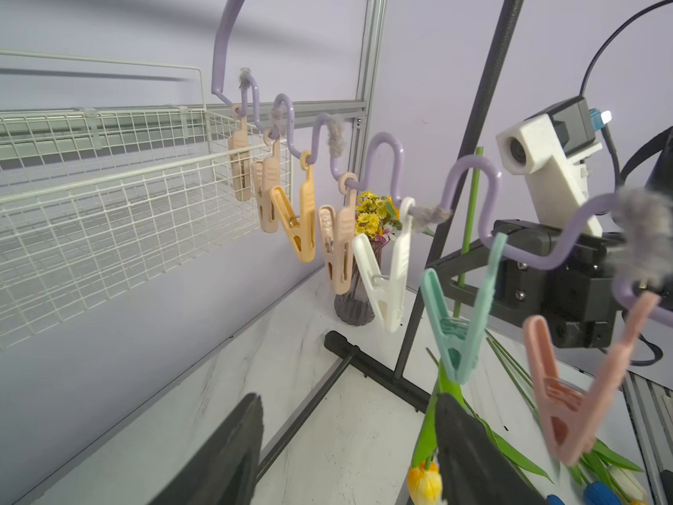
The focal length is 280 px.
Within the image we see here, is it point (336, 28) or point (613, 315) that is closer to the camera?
point (613, 315)

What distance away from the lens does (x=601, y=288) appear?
16.0 cm

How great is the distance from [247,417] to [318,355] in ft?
1.665

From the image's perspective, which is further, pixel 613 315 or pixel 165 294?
pixel 165 294

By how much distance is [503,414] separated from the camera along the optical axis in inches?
19.61

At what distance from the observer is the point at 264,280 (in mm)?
637

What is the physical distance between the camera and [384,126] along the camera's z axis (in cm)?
69.7

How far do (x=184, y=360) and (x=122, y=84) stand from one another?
1.351ft

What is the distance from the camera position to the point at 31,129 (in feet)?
0.820

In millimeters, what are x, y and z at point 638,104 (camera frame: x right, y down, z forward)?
(501, -229, 438)

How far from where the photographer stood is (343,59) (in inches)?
23.34

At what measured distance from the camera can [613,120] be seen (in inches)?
18.12

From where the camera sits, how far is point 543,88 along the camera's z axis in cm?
50.0

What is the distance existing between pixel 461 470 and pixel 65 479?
1.738 ft

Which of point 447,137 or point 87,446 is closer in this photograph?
point 87,446

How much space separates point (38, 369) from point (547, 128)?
54.9 centimetres

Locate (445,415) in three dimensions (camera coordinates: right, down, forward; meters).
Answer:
(0.034, 0.047, 0.086)

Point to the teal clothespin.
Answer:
(457, 332)
